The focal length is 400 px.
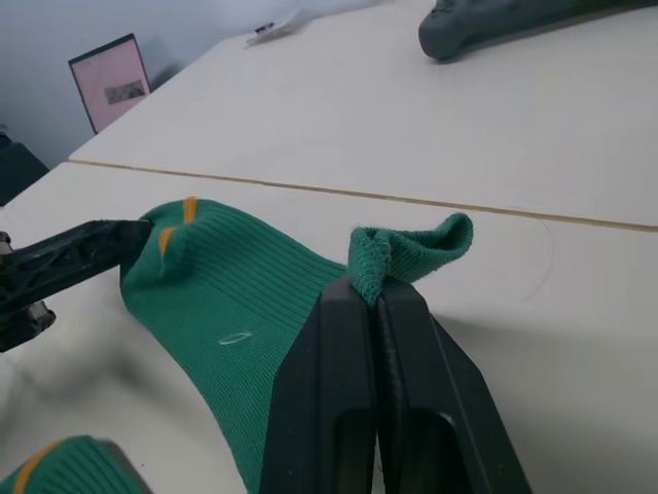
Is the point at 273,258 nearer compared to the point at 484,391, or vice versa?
the point at 484,391

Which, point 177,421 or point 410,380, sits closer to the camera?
point 410,380

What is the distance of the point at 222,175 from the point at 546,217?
27.5 centimetres

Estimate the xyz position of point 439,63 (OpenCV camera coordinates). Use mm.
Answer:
(104, -170, 373)

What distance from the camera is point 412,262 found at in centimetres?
9.4

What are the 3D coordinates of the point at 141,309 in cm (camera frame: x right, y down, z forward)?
(-10.5, 3.6, 22.6)

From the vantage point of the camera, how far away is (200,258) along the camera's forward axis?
0.205m

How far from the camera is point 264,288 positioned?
176 mm

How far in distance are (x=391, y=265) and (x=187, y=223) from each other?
147 mm

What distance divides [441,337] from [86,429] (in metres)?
0.226

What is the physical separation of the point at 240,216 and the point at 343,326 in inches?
5.76

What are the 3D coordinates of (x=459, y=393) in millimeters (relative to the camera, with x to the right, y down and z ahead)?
(20, 22, 61)

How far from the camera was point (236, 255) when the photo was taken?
0.198 meters

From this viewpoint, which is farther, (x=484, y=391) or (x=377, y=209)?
(x=377, y=209)

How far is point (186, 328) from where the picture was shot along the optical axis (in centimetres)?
19.4

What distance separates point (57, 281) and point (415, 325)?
210 millimetres

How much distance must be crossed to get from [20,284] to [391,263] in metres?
0.198

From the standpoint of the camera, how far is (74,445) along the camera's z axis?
7.25 inches

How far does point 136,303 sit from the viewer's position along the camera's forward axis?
0.752ft

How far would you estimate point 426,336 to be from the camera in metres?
0.068

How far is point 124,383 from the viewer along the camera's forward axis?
22.5 centimetres

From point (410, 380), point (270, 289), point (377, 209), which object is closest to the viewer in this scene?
point (410, 380)

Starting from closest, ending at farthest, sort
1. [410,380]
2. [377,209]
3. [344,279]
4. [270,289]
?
1. [410,380]
2. [344,279]
3. [270,289]
4. [377,209]
